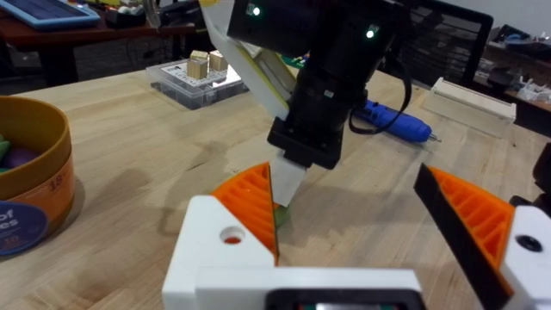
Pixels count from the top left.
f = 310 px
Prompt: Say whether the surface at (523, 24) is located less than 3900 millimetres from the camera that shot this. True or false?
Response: true

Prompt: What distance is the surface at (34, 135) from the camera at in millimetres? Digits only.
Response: 342

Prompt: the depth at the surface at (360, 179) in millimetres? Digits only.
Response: 485

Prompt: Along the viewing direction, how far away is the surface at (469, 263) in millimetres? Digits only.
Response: 123

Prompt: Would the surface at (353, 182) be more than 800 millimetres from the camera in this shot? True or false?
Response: false

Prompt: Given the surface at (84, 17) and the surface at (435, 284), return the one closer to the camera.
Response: surface at (435, 284)

